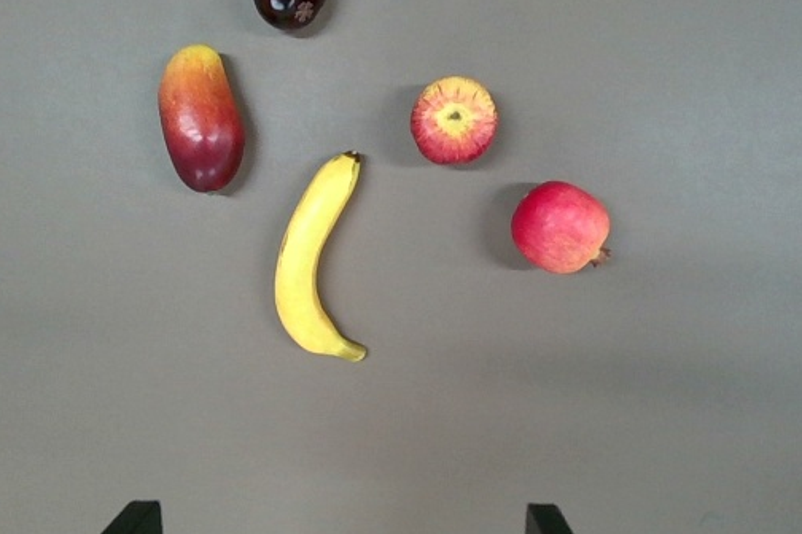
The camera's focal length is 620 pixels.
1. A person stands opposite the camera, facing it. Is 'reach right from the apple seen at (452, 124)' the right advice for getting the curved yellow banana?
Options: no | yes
yes
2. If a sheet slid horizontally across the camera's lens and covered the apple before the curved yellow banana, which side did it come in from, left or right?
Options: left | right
right
